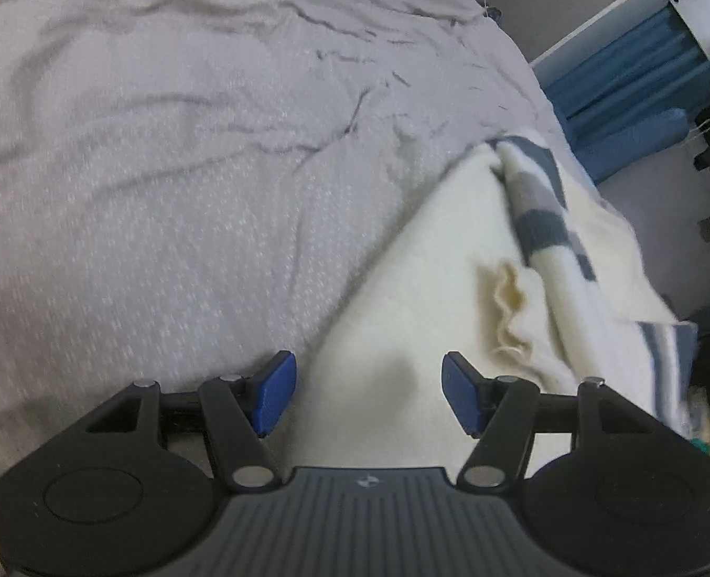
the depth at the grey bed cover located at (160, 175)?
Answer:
6.4 inches
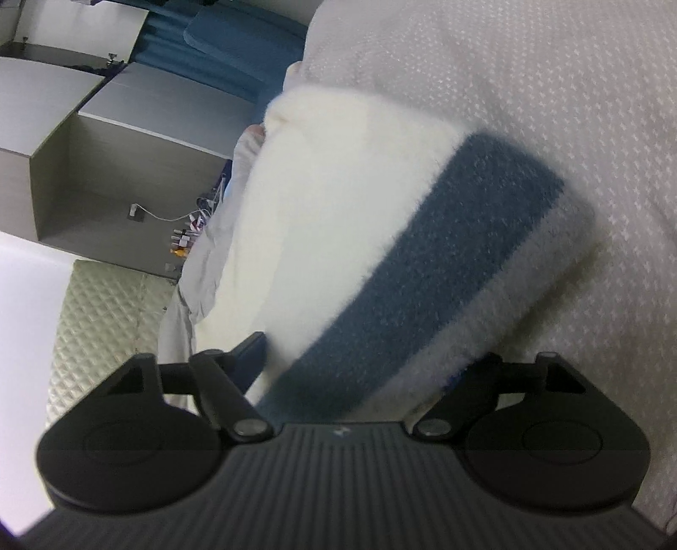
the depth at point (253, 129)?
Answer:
20.7 inches
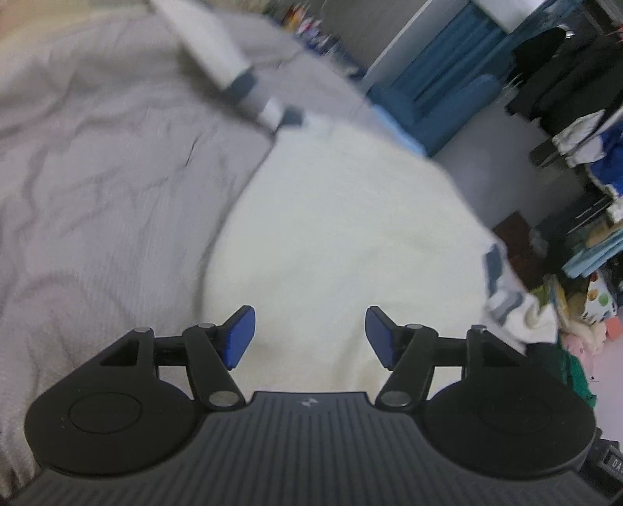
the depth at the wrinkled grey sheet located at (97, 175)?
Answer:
11.3 inches
